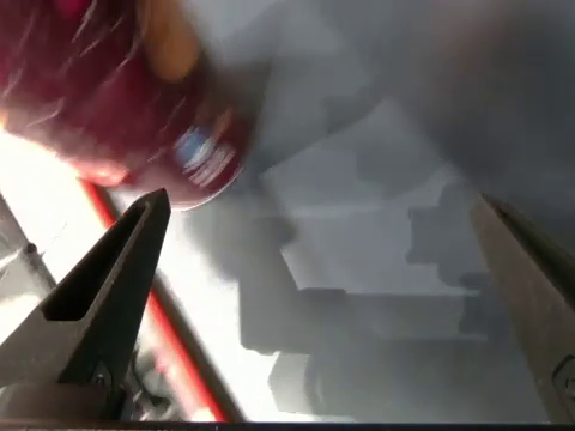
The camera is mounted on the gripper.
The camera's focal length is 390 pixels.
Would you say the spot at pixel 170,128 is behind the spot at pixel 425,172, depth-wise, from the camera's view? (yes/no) No
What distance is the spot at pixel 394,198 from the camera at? 18.8 cm
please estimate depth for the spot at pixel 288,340 18.0 cm
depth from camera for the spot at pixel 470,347 17.1 cm
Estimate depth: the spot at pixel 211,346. 18.3 cm
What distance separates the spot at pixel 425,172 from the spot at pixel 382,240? 3.9 cm
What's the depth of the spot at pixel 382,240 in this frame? 18.5 cm
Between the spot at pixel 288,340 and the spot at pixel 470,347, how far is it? 8.1 cm
